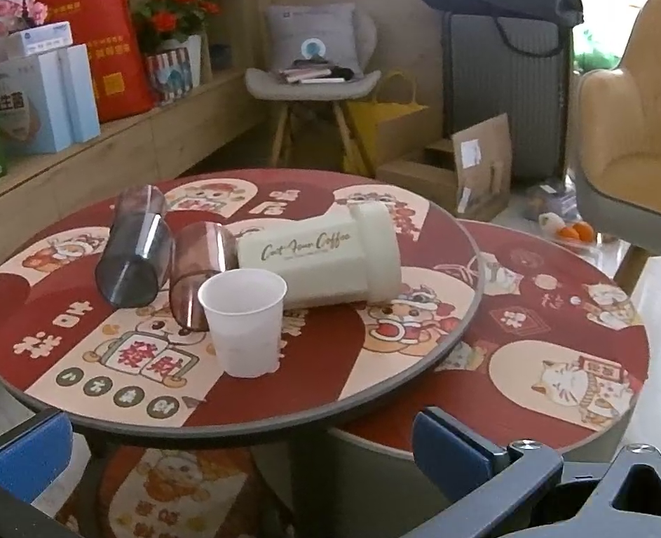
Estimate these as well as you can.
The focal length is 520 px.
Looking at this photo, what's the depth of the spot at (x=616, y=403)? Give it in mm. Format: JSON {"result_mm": 423}
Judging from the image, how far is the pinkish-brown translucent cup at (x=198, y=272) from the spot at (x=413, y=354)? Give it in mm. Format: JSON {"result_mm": 187}
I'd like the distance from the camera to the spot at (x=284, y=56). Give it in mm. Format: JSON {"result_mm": 1795}
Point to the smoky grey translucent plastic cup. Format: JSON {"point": [134, 247]}
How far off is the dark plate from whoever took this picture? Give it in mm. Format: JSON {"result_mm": null}
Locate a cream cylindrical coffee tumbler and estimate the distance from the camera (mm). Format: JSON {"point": [324, 254], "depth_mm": 432}
